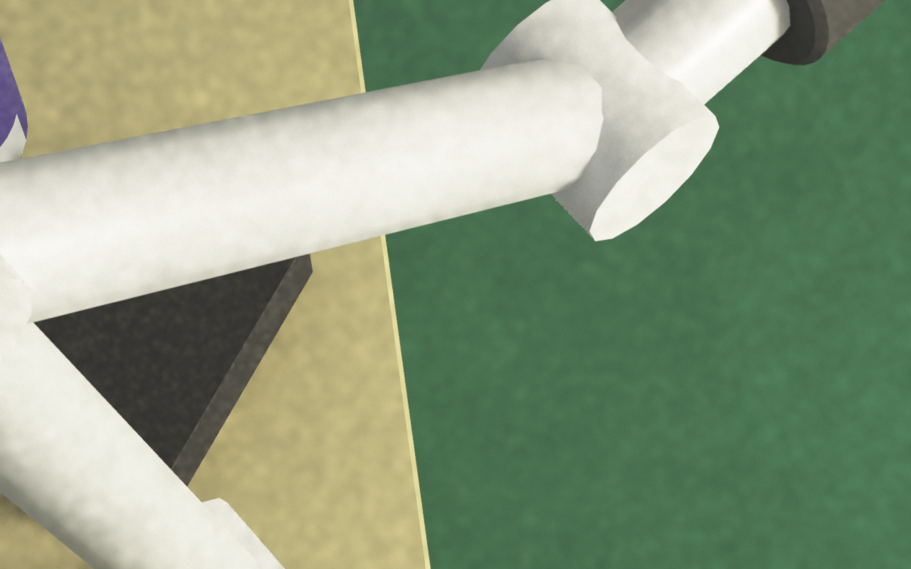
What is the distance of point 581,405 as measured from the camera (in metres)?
1.868

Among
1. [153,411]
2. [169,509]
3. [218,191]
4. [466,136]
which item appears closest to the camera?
[218,191]

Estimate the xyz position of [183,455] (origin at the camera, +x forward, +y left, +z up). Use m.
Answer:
(1.175, 0.114, -0.072)

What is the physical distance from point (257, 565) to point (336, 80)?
291 mm

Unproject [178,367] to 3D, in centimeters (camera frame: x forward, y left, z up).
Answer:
(118.6, 11.7, -3.5)

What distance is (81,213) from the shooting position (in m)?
0.708

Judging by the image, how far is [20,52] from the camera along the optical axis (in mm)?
1286

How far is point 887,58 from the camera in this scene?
6.445 ft

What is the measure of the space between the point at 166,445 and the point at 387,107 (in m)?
0.403

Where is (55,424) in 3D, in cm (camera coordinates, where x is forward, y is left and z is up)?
(78.2, 11.1, -3.9)

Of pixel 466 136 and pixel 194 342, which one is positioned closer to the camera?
pixel 466 136

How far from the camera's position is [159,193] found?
2.387ft

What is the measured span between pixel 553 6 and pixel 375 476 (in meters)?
0.375

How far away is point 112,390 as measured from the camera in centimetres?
118.3

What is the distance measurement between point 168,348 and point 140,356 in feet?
0.040

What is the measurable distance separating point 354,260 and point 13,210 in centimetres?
55.5

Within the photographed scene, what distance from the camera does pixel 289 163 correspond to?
30.05 inches

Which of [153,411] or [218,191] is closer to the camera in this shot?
[218,191]

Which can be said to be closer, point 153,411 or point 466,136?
point 466,136

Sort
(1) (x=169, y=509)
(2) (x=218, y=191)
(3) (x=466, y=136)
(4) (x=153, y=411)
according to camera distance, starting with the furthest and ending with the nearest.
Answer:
(4) (x=153, y=411)
(1) (x=169, y=509)
(3) (x=466, y=136)
(2) (x=218, y=191)

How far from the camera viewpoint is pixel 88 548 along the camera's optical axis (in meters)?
0.888

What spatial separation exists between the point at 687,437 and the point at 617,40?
1003mm

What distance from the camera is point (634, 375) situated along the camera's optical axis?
6.154 feet
